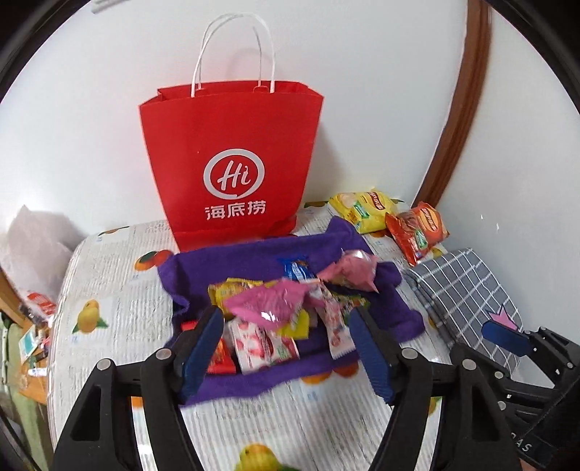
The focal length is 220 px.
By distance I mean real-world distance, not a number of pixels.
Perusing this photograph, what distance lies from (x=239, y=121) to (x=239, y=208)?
144 millimetres

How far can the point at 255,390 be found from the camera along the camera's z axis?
22.3 centimetres

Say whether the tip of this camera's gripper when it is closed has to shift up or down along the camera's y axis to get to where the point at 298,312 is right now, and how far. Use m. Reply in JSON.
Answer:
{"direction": "down", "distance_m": 0.033}

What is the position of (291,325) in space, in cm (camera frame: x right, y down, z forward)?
(0.6, 7.9, 23.2)

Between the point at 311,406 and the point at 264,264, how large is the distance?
233mm

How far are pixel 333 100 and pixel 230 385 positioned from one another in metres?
0.492

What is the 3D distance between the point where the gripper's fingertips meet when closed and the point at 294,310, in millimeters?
114

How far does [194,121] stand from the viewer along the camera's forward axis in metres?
0.209

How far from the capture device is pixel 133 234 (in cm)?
39.3

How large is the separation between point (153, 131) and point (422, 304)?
491 millimetres

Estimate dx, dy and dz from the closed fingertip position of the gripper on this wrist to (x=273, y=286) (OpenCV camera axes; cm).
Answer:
(-1.5, 0.8, 14.5)

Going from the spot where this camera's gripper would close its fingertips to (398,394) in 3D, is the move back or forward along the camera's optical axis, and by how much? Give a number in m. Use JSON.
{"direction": "back", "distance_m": 0.074}

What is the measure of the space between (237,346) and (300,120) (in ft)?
0.970

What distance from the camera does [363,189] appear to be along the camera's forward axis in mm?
550

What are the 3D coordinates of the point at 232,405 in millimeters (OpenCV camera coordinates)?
(-66, 187, 219)

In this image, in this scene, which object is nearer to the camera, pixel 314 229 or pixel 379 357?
pixel 379 357

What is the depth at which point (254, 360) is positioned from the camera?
245 millimetres

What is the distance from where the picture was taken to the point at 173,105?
0.601ft

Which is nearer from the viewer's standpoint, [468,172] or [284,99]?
[284,99]

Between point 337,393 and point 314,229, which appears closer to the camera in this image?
point 337,393

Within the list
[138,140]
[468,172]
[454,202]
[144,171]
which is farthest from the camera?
[454,202]

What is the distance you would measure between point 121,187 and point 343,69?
0.491 meters

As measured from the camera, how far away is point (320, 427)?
0.208 metres

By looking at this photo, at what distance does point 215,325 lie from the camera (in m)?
0.098

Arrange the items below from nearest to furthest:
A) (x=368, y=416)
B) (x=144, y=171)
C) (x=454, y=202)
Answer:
(x=368, y=416)
(x=144, y=171)
(x=454, y=202)

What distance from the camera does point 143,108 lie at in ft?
0.562

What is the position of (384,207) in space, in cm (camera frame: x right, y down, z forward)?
(22.9, -10.4, 47.8)
